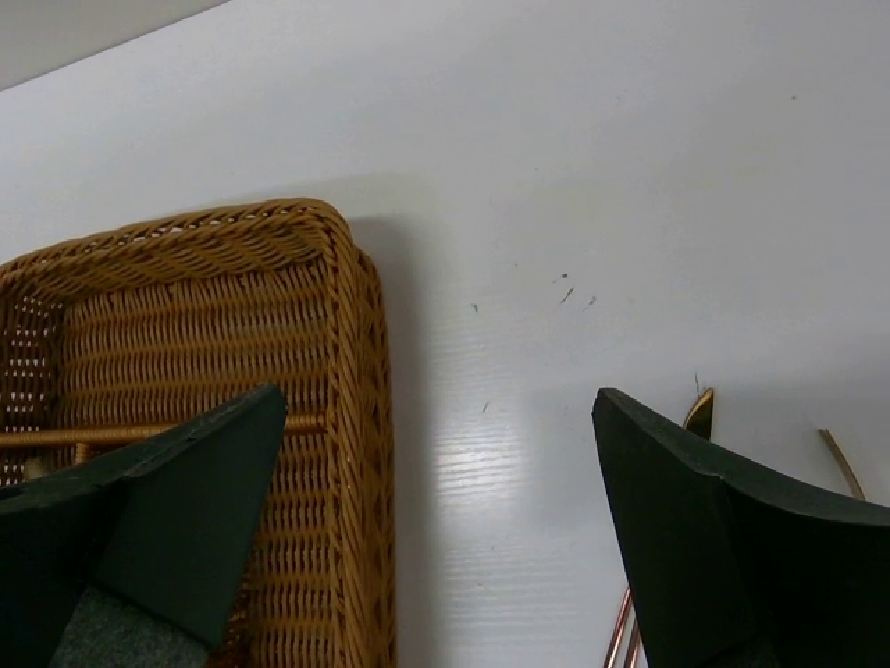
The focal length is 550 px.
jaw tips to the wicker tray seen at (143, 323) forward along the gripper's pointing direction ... 17.3 cm
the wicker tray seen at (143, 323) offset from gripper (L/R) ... left by 22.2 cm
